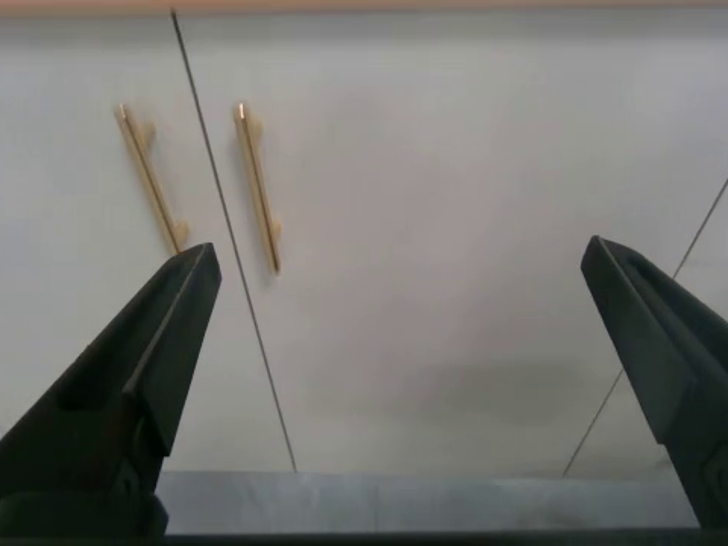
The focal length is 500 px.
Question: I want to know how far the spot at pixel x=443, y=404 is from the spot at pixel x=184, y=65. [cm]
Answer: 48.2 centimeters.

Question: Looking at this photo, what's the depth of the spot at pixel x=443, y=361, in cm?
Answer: 55.6 centimeters.

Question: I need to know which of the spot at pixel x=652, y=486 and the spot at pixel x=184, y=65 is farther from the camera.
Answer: The spot at pixel x=652, y=486.

